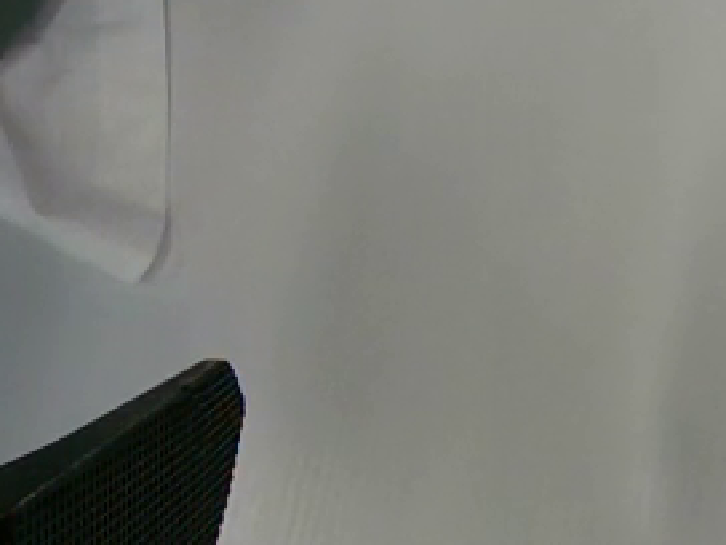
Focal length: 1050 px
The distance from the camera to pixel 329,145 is 14.2 inches.
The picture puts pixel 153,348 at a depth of 14.1 inches.
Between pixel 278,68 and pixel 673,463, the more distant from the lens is pixel 278,68.
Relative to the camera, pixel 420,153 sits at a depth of 13.9 inches.
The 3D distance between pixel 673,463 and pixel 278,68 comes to 7.4 inches.
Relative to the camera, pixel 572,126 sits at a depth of 13.6 inches.
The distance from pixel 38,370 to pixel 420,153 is 5.6 inches.
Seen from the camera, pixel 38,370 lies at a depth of 14.3 inches.
